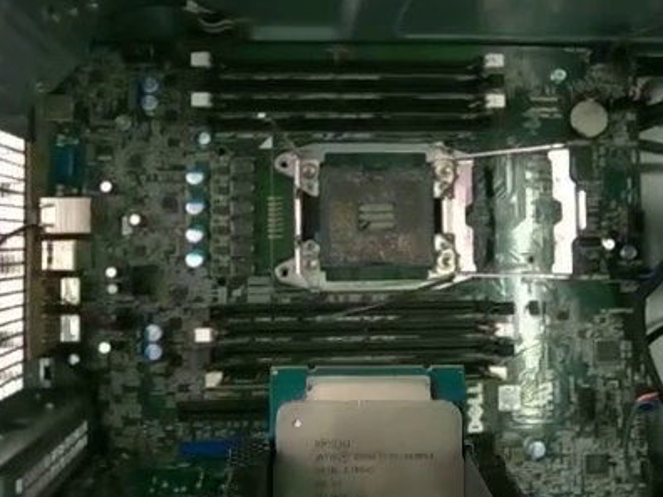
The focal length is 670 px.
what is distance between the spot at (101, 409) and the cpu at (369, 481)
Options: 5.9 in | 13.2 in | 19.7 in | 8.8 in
8.8 in
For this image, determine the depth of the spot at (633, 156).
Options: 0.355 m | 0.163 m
0.355 m
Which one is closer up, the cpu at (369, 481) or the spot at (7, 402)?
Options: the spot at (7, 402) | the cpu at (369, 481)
the cpu at (369, 481)
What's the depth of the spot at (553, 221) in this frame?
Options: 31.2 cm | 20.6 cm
31.2 cm
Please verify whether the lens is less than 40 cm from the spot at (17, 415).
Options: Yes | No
Yes
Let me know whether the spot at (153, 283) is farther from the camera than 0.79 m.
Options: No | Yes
No
